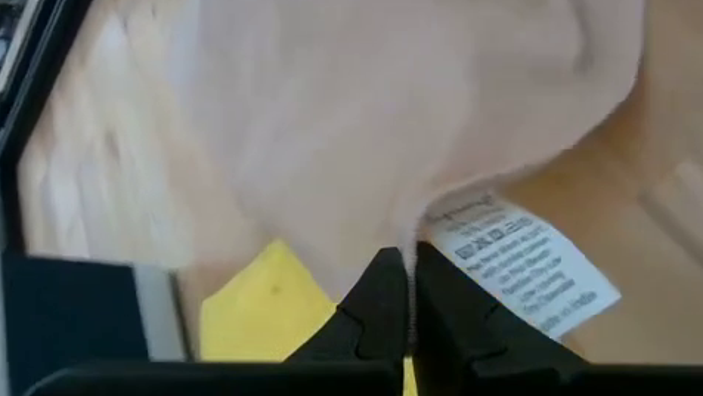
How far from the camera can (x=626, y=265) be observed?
0.137 metres

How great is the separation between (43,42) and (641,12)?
0.534 meters

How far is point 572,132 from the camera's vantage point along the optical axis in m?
0.143

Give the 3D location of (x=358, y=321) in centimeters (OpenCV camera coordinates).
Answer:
(0.1, 1.7, 6.8)

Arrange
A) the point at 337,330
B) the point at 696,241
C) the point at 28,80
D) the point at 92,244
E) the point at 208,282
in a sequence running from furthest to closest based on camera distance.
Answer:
the point at 28,80, the point at 92,244, the point at 208,282, the point at 696,241, the point at 337,330

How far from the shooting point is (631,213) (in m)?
0.137

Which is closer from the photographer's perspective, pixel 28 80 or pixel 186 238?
pixel 186 238

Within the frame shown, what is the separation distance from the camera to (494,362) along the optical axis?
5.8cm

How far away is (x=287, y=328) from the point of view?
197 millimetres

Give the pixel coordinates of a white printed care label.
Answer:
(522, 263)

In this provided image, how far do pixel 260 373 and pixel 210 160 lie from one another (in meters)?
0.271

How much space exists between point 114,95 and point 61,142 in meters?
0.121

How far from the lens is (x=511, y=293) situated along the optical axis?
0.354 ft

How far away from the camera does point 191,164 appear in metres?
0.307

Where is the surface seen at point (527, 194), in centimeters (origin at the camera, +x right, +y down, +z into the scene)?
(5.9, -0.1, 15.8)

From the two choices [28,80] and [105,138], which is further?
[28,80]

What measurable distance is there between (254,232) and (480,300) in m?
0.195

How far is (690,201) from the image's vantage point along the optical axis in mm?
127
